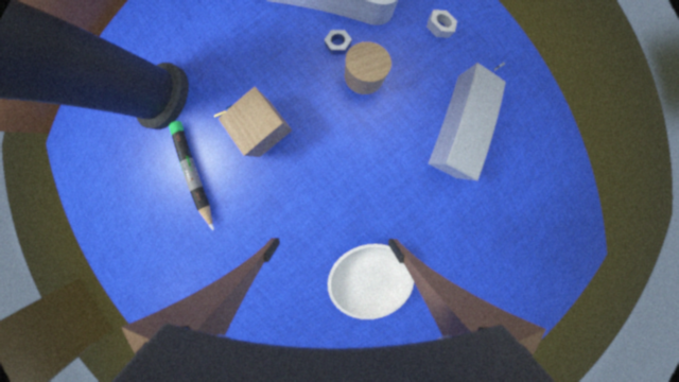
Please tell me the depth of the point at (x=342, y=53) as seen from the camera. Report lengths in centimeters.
That's 23.2 cm.
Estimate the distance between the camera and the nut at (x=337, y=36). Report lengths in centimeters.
Approximately 22.6 cm.
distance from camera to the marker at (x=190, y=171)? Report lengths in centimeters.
That's 23.2 cm.
